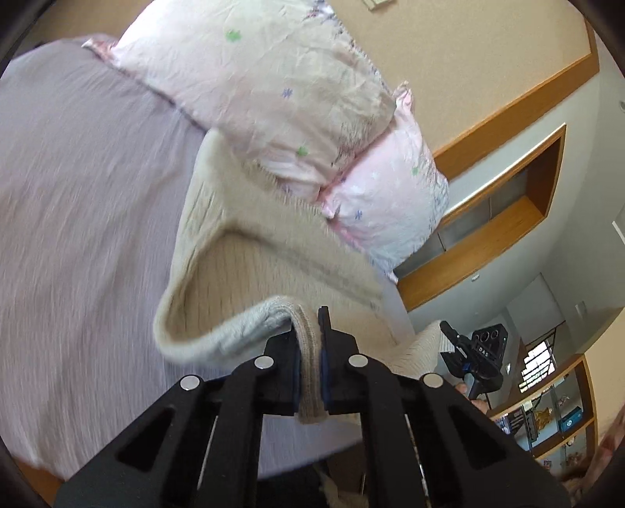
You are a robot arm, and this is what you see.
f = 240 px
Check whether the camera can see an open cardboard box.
No.
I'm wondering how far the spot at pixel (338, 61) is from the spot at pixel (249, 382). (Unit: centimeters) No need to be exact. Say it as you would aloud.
Forty-seven centimetres.
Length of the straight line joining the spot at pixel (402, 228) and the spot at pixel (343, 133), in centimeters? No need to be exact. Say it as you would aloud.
Thirty-three centimetres.
